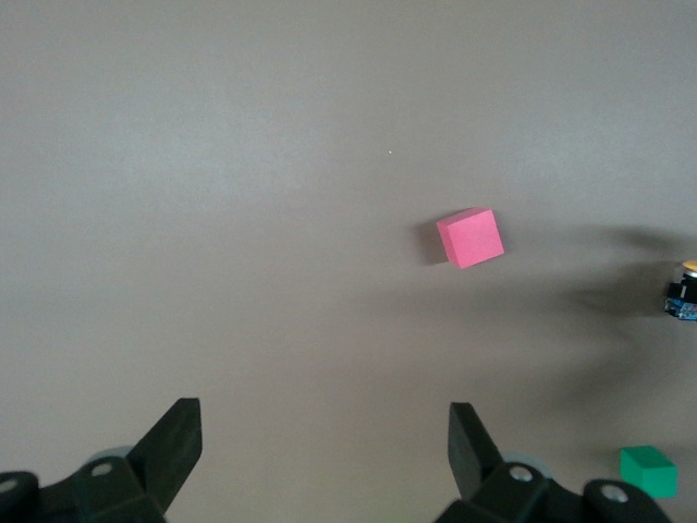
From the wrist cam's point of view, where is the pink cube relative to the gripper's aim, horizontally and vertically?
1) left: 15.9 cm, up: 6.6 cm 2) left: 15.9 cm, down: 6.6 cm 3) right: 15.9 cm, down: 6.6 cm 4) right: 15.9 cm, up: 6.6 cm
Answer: 4) right: 15.9 cm, up: 6.6 cm
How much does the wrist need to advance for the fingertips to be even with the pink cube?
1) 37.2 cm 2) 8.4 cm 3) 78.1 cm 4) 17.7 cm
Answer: 1) 37.2 cm
